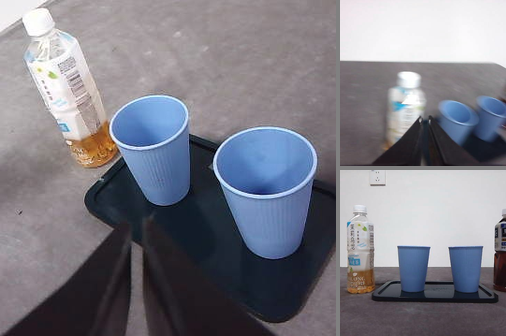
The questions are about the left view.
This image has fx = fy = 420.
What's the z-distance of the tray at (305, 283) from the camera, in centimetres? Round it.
38 cm

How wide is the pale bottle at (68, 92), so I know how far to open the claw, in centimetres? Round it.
6 cm

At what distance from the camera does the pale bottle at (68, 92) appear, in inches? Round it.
18 in

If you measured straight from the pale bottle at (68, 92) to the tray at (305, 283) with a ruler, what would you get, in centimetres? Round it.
30 cm

